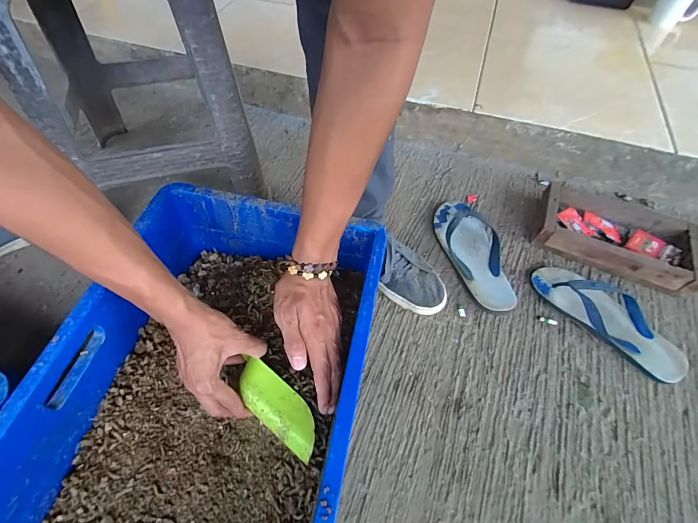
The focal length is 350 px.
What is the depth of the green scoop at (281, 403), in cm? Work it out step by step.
Opposite edges: (241, 372), (314, 442)
Actual size ≈ 12.0 cm
Size in the image = √((314 - 241)² + (442 - 372)²) = 101 px
Distance = focal length × actual size / size in the image = 350 × 12.0 / 101 = 41.6 cm
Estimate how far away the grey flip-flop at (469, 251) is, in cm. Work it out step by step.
Opposite edges: (447, 202), (511, 310)
Actual size ≈ 24.6 cm
Size in the image = √((511 - 447)² + (310 - 202)²) = 126 px
Distance = focal length × actual size / size in the image = 350 × 24.6 / 126 = 68.3 cm
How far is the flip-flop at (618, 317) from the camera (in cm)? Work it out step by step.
Opposite edges: (540, 266), (687, 375)
Actual size ≈ 31.7 cm
Size in the image = √((687 - 540)² + (375 - 266)²) = 183 px
Distance = focal length × actual size / size in the image = 350 × 31.7 / 183 = 60.6 cm
